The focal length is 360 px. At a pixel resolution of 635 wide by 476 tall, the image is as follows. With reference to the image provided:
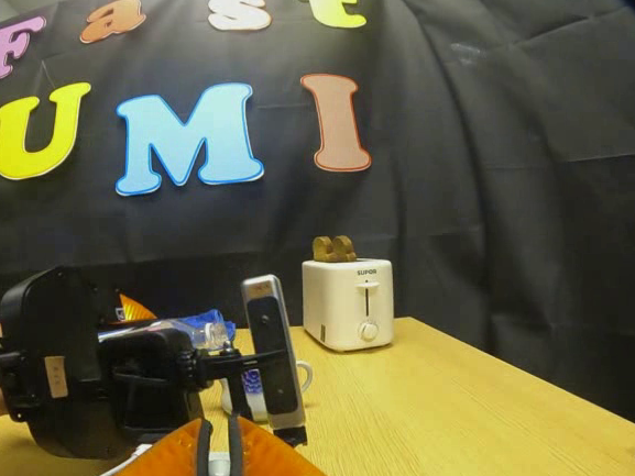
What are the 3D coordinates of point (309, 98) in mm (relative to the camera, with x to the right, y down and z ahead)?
(2, -412, 862)

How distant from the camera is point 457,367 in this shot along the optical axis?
45.5 cm

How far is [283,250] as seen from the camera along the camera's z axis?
2.610 feet

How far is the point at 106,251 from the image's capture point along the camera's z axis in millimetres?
698

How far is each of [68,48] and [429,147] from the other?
3.610ft

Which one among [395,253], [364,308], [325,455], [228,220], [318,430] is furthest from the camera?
[395,253]

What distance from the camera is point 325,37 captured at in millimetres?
914

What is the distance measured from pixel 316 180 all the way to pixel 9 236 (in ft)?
2.576

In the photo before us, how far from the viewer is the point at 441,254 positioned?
848mm

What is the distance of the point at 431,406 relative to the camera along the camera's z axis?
1.118ft

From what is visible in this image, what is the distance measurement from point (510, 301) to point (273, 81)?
2.730ft

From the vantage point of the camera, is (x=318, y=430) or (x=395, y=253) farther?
(x=395, y=253)

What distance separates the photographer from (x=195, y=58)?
0.817 m

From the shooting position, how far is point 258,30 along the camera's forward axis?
2.880 feet

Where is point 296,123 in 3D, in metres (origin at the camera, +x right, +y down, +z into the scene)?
(-0.037, -0.322, 0.842)

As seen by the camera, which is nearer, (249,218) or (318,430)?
(318,430)

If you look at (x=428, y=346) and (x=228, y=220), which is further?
(x=228, y=220)

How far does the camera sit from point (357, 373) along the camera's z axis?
46.5 centimetres

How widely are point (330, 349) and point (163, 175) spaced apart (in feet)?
1.838

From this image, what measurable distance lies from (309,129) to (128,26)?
0.689m

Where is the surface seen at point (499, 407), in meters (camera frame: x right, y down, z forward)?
(0.218, 0.194, 0.312)

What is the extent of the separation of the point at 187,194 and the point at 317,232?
31.4cm

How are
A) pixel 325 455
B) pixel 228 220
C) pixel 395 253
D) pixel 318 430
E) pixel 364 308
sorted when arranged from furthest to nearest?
pixel 395 253 > pixel 228 220 > pixel 364 308 > pixel 318 430 > pixel 325 455
